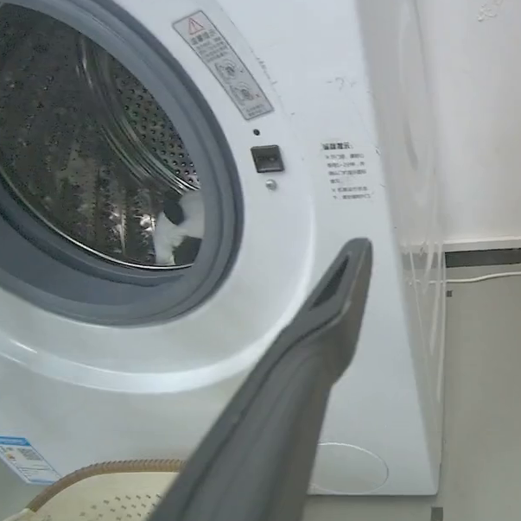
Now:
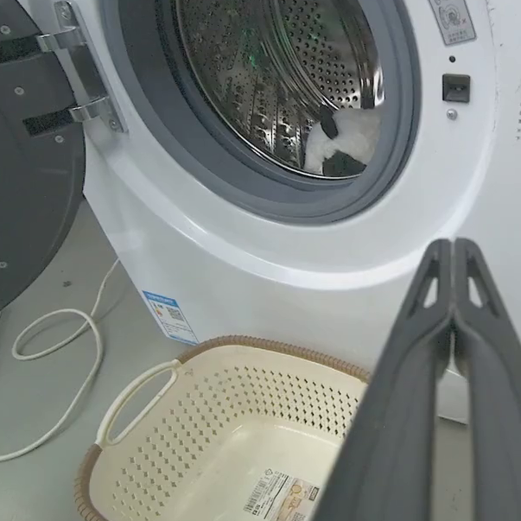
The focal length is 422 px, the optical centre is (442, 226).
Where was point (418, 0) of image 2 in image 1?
[208, 82]
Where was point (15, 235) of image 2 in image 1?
out of view
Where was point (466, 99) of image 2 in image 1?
[280, 168]
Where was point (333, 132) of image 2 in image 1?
[177, 218]
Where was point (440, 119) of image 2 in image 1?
[261, 191]
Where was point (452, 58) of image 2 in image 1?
[256, 131]
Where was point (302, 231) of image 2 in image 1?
[151, 330]
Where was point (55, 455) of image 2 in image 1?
out of view
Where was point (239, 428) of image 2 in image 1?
out of view
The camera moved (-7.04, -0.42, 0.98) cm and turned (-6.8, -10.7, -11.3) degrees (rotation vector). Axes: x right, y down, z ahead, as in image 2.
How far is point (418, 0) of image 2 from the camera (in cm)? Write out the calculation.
In image 1: (208, 82)
Lens distortion: small
Corrected for the turn = (208, 82) rotated by (6.8, 10.7, 11.3) degrees = (328, 2)
Disparity in x = 328 - 418 = -90 px
Pixels from centre = 328 - 442 = -114 px
Depth = (focal length × move right - pixels from centre × move ahead) / disparity = (422 × (-7.04) - (-114) × 0.98) / (-90) = (-2970.88 - (-111.72)) / (-90) = -2859.16 / (-90) = 31.8 cm
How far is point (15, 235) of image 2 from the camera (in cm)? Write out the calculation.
In image 1: out of view, so can't triangulate
Estimated depth ≈ 43.8 cm
